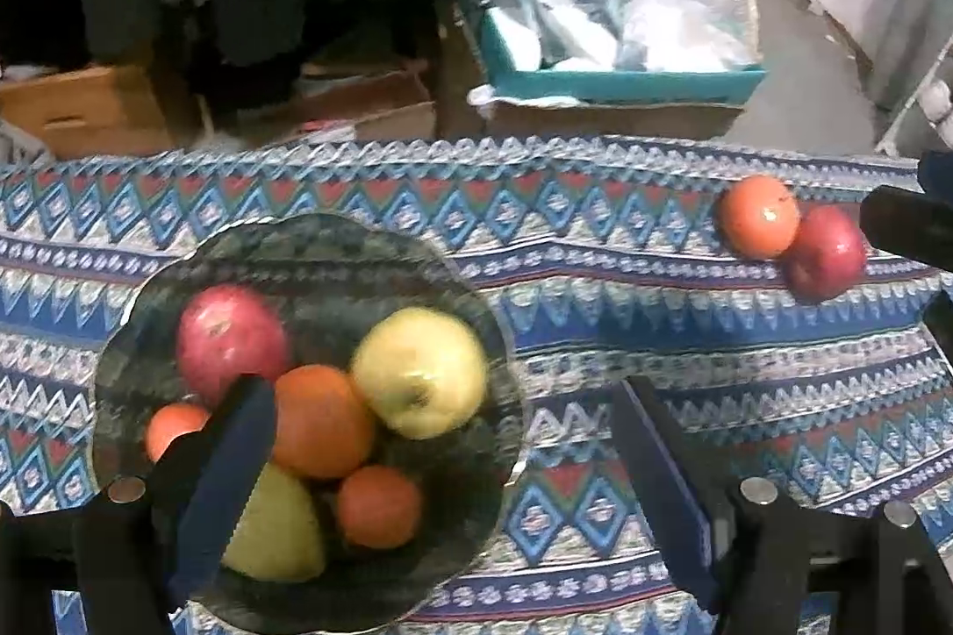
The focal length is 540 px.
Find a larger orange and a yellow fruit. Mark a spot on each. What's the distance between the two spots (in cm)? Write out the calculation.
Larger orange: pixel (758, 217), depth: about 35.3 cm
Yellow fruit: pixel (422, 367), depth: about 24.5 cm
Offset across the image: about 25.8 cm
Depth offset = 35.3 - 24.5 = 10.8 cm
Straight-line distance = sqrt(offset across the image^2 + depth offset^2) = sqrt(25.8^2 + 10.8^2) = 28.0 cm
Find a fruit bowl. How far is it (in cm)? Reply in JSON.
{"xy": [334, 276], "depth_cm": 32.4}
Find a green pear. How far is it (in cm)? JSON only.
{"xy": [275, 542], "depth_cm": 21.4}
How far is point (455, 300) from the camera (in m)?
0.30
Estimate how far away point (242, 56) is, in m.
0.52
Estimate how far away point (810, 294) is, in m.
0.35
